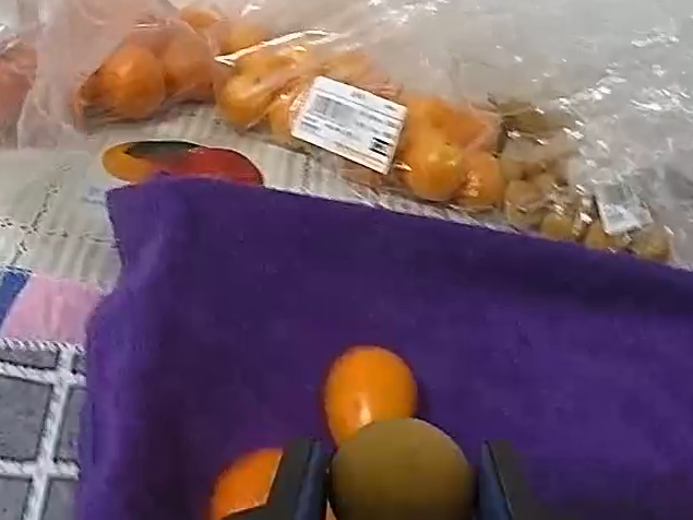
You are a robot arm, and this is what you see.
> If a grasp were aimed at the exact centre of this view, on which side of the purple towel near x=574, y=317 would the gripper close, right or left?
left
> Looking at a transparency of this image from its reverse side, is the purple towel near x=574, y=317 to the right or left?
left
